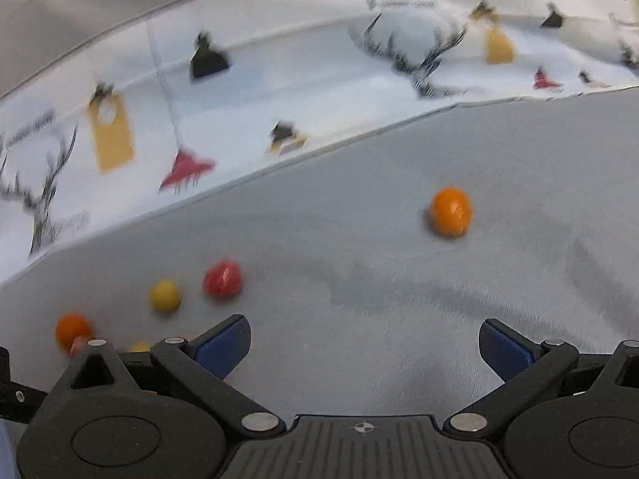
Which way in the image should the orange fruit at [451, 206] be dragged so it ends up nearer the yellow fruit at [165, 298], left or right? left
If the yellow fruit at [165, 298] and the orange fruit at [451, 206] traded places, would the orange fruit at [451, 206] then be on the left or right of the yellow fruit at [165, 298] in the photo? left
